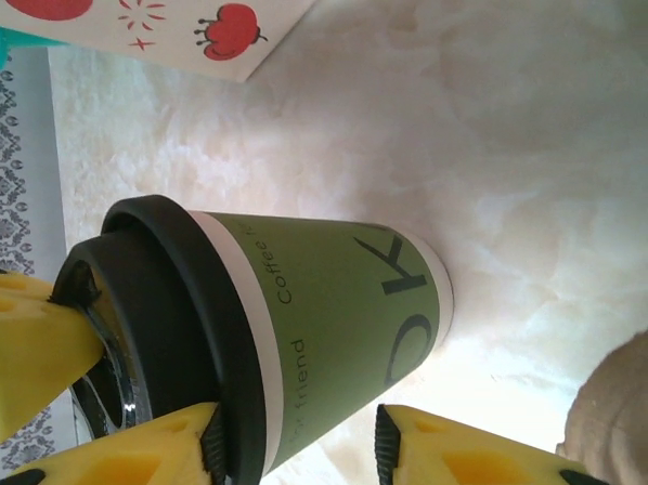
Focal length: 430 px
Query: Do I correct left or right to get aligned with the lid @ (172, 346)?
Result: Going by the photo, left.
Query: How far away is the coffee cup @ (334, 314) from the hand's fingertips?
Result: Estimated at 3.0 centimeters.
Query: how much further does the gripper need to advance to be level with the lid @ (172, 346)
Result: 0.5 centimeters.
